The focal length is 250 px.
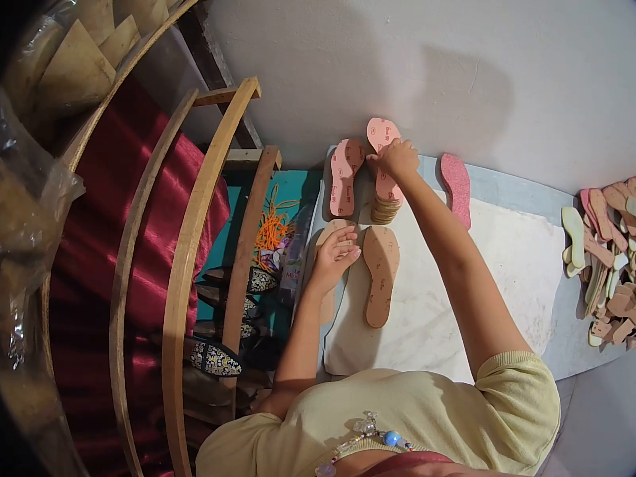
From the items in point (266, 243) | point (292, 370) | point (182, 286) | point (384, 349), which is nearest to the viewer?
point (182, 286)

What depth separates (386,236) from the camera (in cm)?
56.0

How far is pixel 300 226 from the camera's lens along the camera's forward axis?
2.394 feet

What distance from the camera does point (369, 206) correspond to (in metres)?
0.62

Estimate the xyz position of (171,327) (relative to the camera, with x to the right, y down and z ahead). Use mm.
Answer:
(-211, 124, 287)

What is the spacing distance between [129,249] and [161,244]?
227 millimetres

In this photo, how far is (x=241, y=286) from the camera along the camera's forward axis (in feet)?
1.79

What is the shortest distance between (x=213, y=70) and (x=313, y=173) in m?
0.48

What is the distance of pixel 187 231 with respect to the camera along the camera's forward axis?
1.078 feet

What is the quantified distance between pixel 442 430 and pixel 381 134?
23.04 inches

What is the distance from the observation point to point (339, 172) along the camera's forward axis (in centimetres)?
62.5

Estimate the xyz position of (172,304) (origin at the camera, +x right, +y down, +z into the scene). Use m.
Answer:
(-0.209, 0.093, 0.295)

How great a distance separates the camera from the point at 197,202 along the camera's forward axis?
34.2 centimetres

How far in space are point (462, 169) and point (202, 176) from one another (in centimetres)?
66.4

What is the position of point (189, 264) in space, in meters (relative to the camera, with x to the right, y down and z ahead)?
(-0.187, 0.037, 0.318)

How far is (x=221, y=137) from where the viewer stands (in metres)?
0.38

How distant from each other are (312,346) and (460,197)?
1.733 ft

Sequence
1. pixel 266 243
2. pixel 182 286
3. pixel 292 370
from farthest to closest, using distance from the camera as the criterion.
pixel 266 243, pixel 292 370, pixel 182 286

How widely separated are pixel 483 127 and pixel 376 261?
0.46 metres

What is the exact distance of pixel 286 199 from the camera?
81.4cm

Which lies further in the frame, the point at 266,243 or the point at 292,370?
the point at 266,243

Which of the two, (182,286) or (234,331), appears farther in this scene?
(234,331)
